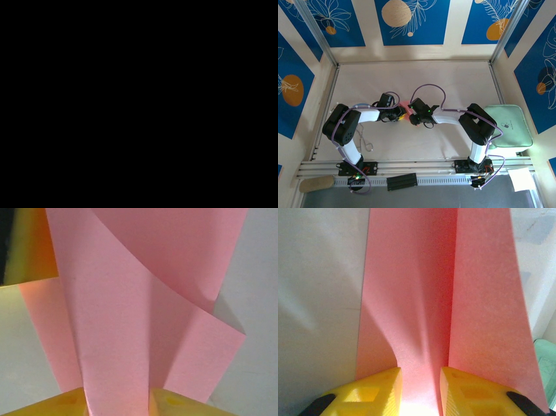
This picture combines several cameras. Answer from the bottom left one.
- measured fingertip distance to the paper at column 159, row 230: 2.7 inches.
